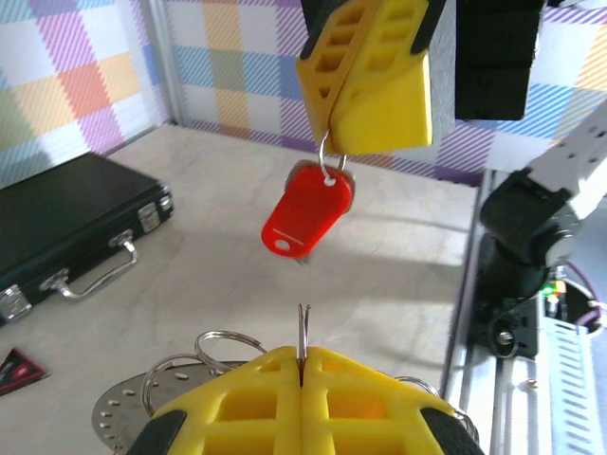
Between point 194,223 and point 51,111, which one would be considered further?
point 51,111

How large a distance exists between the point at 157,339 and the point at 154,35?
0.713 meters

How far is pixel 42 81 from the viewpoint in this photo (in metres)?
0.651

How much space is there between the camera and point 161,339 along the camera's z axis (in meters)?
0.417

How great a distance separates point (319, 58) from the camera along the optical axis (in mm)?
137

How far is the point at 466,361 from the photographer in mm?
393

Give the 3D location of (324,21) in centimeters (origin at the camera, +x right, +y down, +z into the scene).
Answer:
(1.1, -8.2, 14.6)

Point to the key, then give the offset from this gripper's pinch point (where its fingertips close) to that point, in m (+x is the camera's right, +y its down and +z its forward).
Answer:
(308, 212), offset (0.003, -0.041, 0.039)

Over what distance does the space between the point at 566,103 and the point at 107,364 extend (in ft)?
2.473

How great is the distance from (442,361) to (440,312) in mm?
68

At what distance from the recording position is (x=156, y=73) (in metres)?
0.881

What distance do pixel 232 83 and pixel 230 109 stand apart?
6.4 cm

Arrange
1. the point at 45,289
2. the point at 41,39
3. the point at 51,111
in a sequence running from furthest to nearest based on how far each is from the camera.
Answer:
the point at 51,111 → the point at 41,39 → the point at 45,289

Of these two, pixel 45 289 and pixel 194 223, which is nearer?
pixel 45 289

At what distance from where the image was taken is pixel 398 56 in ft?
0.397

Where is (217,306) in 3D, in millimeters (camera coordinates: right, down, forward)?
(-98, 95, 455)

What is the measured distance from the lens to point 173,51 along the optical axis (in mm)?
860

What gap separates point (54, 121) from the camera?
2.252 feet
